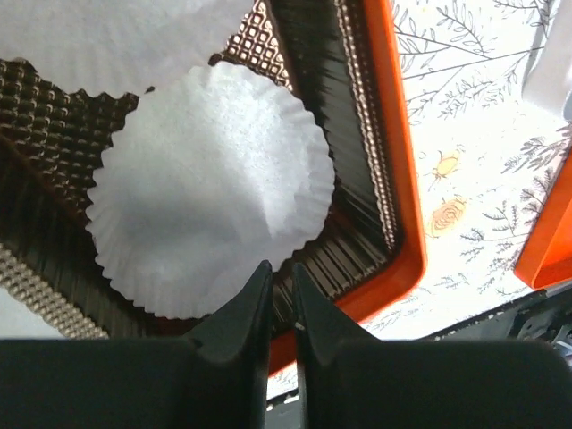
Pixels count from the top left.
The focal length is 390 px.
lens-to-point <105, 147> distance ... 132 millimeters.
point <310, 322>/point <27, 157> farther from lens ... Point <27, 157>.
estimated 3D distance, point <423, 112> to point <105, 147> ... 136 millimeters.
point <232, 374> distance from lens ... 60 millimeters.
